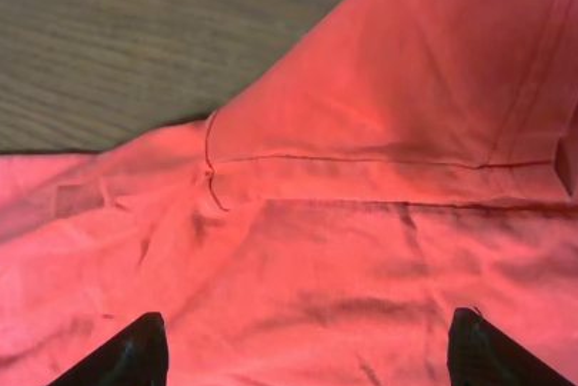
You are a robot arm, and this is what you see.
Q: Project the fingertip-to-red cloth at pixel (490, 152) vector onto the approach axis: how long is it?
A. 16.3cm B. 7.7cm
A: B
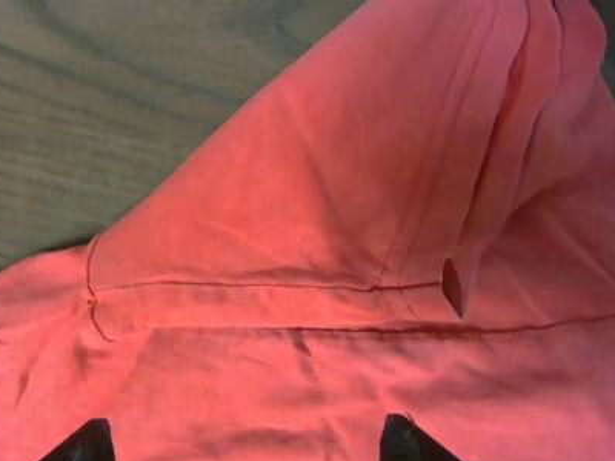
Q: Project the fingertip-to-garment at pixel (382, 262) vector onto the approach axis: how long is it?
A. 14.4cm B. 8.4cm
A: B
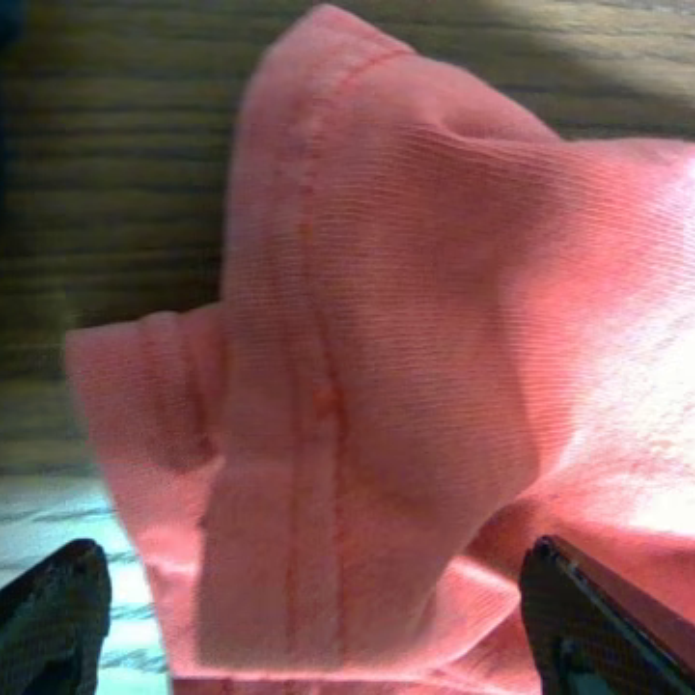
Q: Project the fingertip-to-red cloth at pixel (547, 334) vector onto the approach axis: how long is it?
A. 2.1cm B. 3.3cm
A: A
